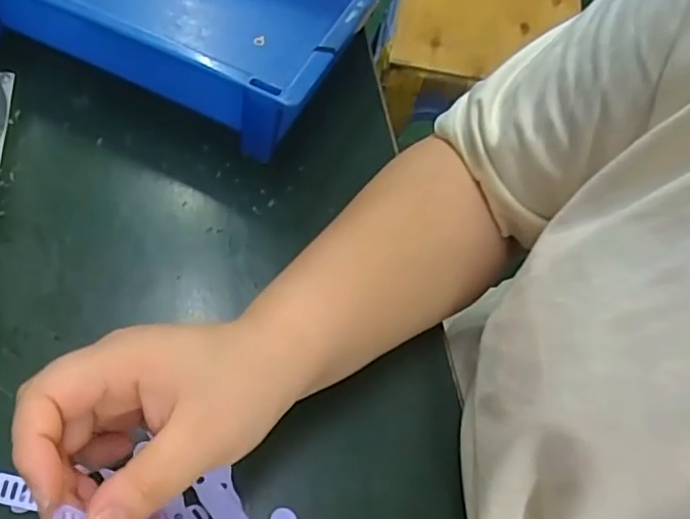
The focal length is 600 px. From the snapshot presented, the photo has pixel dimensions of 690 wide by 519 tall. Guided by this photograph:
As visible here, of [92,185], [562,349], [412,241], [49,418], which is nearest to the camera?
[49,418]

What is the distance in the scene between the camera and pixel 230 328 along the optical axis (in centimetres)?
26.0

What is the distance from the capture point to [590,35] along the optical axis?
1.002 ft

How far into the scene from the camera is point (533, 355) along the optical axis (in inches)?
11.07

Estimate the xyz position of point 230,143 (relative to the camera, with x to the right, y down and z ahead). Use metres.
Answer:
(-0.088, -0.086, 0.441)

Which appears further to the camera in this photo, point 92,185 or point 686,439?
point 92,185

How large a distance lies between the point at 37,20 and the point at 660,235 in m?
0.42

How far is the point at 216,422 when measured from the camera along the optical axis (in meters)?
0.23

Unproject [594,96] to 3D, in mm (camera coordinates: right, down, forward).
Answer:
(103, -70, 296)

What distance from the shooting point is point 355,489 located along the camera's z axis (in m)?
0.34

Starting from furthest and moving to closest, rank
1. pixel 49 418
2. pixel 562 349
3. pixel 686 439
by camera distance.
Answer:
pixel 562 349
pixel 686 439
pixel 49 418

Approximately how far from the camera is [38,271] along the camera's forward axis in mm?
360

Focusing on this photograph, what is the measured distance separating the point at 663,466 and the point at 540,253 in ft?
0.35

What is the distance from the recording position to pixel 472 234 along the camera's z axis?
363 mm

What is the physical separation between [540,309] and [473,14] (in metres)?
0.86

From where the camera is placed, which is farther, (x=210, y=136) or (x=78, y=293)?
(x=210, y=136)

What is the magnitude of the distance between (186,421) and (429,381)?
20.2cm

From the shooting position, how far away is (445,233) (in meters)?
0.36

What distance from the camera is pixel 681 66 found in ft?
0.85

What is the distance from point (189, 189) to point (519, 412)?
25.9cm

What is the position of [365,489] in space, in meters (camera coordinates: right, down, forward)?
(0.008, 0.129, 0.340)

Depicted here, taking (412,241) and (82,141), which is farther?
(82,141)

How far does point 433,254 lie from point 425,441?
4.30 inches
